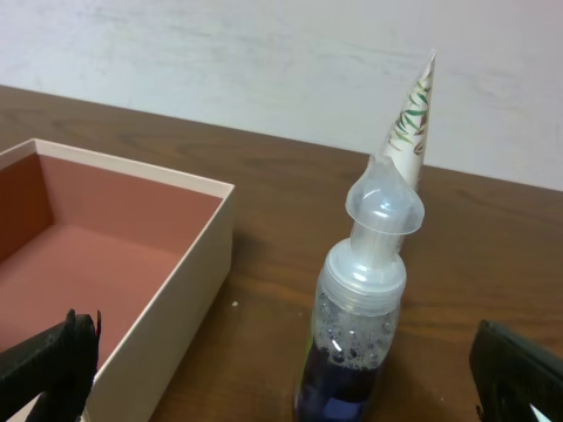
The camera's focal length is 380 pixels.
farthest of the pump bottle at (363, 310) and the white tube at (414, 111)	the white tube
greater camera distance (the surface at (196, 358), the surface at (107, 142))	the surface at (107, 142)
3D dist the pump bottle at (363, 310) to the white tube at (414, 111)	16 cm
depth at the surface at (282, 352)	29 cm
